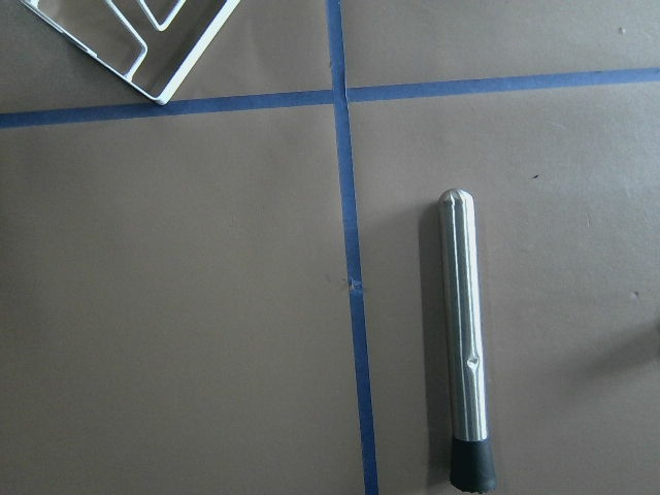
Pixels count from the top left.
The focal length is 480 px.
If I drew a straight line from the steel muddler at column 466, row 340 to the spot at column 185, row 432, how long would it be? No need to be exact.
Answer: The distance is about 21 centimetres.
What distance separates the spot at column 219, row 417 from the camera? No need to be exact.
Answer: 34 centimetres from the camera.
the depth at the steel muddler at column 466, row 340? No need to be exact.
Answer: 33 centimetres or so.
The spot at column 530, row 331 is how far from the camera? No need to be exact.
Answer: Close to 35 centimetres.
